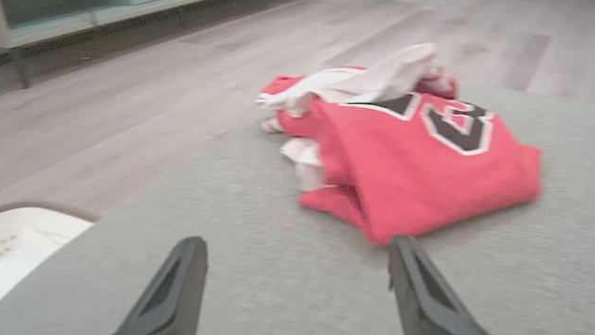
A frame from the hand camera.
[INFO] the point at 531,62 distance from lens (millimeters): 1785
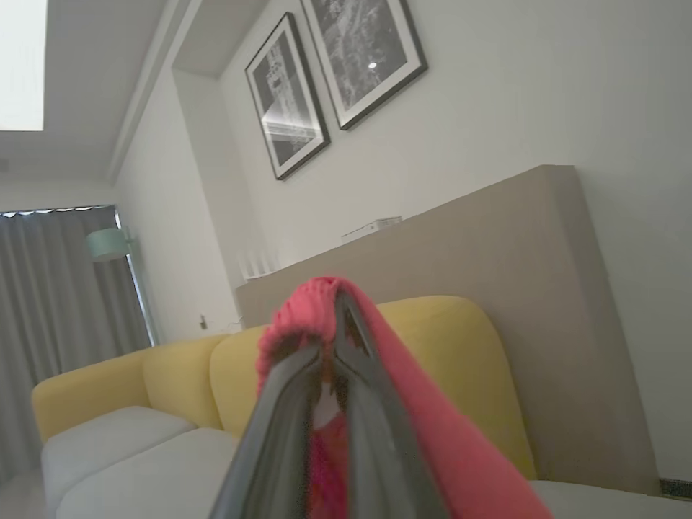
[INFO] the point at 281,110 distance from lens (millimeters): 1680
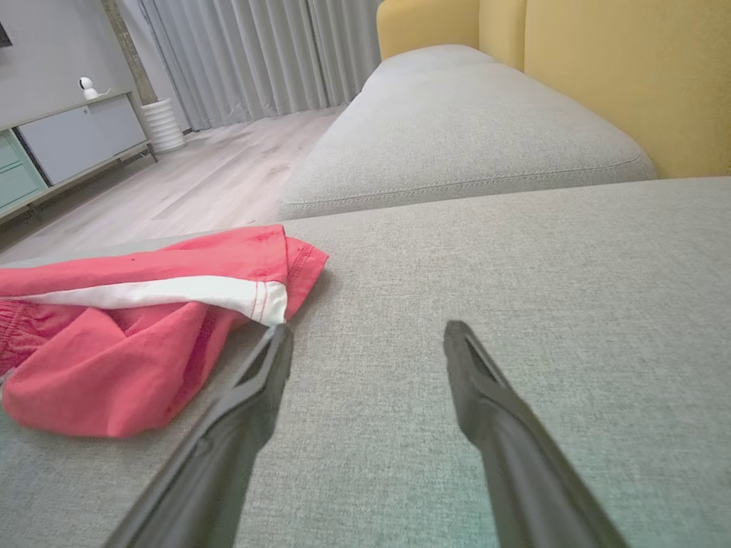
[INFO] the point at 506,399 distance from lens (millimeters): 75
